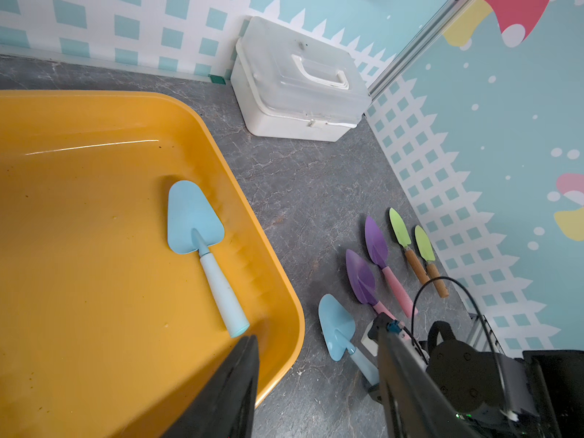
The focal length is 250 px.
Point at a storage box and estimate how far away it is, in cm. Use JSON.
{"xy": [300, 90], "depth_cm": 41.5}
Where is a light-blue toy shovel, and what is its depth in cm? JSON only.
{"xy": [195, 227], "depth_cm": 33.5}
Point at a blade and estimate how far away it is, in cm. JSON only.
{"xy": [422, 238], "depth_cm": 67.9}
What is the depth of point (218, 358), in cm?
29.4
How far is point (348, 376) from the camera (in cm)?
39.0
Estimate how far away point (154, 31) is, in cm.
38.2
